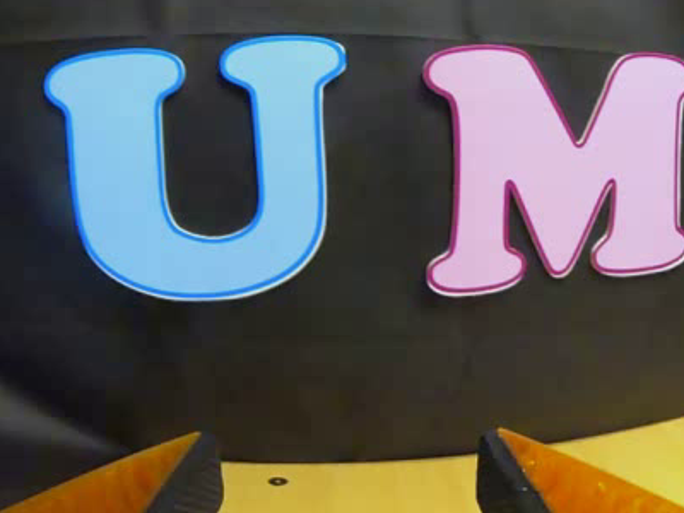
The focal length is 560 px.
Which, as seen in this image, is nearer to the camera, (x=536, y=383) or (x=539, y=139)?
(x=539, y=139)

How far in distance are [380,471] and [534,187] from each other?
0.491 meters

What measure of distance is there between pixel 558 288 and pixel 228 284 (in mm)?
388

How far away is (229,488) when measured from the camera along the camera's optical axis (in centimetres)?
70.0

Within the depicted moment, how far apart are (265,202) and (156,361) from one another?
28.3 centimetres

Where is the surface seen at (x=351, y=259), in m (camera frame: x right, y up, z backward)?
(0.010, -0.004, -0.609)

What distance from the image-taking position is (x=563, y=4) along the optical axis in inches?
21.25

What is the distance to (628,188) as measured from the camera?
588 millimetres

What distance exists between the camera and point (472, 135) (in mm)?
566

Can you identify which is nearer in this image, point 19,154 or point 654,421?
point 19,154

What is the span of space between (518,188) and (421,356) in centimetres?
25.9

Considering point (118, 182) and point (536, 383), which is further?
point (536, 383)

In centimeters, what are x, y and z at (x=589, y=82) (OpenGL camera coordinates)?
(28.9, 22.2, -56.0)

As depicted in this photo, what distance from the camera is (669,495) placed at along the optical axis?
1.827ft

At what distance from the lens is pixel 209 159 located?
56.3 centimetres

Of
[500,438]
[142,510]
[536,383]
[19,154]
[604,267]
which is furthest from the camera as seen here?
[536,383]

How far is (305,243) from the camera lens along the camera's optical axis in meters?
0.594

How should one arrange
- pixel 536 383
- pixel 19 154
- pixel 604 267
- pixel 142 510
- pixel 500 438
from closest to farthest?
pixel 142 510 < pixel 500 438 < pixel 19 154 < pixel 604 267 < pixel 536 383

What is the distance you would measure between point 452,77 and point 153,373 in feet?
1.807

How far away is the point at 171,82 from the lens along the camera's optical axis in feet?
1.756

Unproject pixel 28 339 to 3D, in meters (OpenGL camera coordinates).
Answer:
(-0.413, -0.136, -0.635)

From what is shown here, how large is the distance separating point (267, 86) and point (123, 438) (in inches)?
23.60

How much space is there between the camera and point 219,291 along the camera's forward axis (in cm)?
60.3
